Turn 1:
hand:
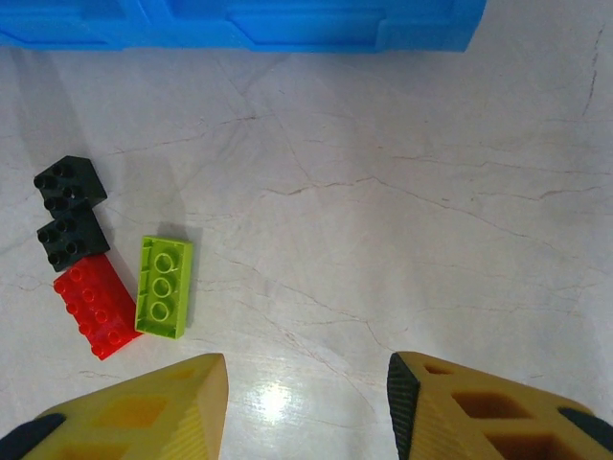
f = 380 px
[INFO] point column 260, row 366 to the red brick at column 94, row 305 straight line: 11.6 cm
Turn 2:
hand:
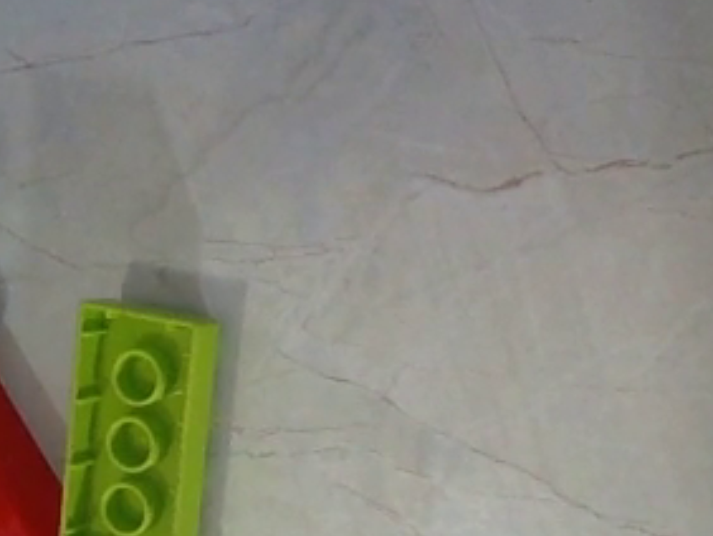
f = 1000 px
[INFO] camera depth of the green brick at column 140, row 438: 24.5 cm
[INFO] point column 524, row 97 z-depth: 21.4 cm
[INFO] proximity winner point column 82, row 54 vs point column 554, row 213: Point column 554, row 213
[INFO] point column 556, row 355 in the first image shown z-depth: 20.6 cm
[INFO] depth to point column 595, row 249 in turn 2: 20.9 cm
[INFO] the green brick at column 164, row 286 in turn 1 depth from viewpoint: 24.8 cm
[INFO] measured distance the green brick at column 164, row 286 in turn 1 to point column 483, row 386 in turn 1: 21.7 cm
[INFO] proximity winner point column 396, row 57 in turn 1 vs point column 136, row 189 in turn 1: Point column 396, row 57 in turn 1
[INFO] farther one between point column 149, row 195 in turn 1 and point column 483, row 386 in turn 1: Point column 149, row 195 in turn 1
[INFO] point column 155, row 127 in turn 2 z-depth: 24.9 cm
